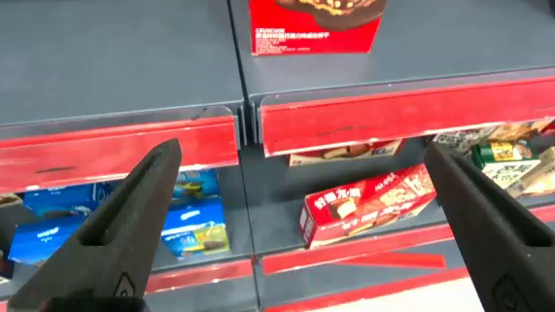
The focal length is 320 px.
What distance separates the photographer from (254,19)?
230mm

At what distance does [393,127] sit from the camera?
0.263 metres

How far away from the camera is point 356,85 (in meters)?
0.246

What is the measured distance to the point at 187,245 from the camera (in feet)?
1.688

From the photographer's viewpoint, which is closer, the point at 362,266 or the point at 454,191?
the point at 454,191

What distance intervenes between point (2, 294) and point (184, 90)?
0.521m

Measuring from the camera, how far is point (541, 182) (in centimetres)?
63.3

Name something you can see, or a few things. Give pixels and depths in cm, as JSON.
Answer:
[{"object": "red box", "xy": [312, 14], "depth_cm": 23.0}]

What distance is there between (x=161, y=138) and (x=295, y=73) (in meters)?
0.111

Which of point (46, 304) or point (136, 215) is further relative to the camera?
point (136, 215)

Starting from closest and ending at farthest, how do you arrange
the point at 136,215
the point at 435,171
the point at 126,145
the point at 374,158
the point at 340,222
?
the point at 136,215 → the point at 435,171 → the point at 126,145 → the point at 340,222 → the point at 374,158

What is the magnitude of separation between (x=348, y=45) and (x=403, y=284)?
92.6cm

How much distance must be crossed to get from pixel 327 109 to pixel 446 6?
7.22 inches

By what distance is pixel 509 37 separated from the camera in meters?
0.288

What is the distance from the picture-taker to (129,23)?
0.888 feet

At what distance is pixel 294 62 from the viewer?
25.4 cm

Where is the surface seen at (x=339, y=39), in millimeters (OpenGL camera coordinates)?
(49, 92, -252)

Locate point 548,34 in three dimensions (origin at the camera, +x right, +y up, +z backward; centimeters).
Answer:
(25.4, 11.4, -29.3)
